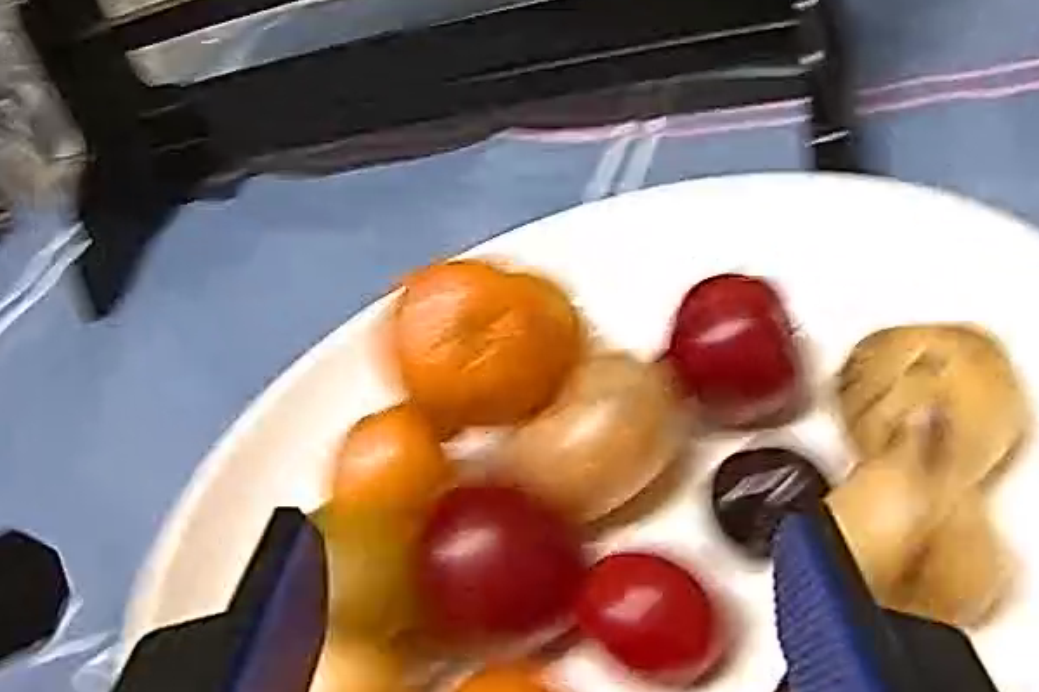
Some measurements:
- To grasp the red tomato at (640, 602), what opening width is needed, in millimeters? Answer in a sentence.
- The physical width of the red tomato at (640, 602) comes out to 33 mm.
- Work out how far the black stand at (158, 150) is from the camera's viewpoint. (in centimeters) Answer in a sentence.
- The black stand at (158, 150) has a depth from the camera of 50 cm.
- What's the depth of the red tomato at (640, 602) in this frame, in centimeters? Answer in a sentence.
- The distance from the camera to the red tomato at (640, 602) is 21 cm.
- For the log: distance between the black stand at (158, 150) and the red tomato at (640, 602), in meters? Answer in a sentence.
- Measured point to point, the black stand at (158, 150) and the red tomato at (640, 602) are 0.38 m apart.
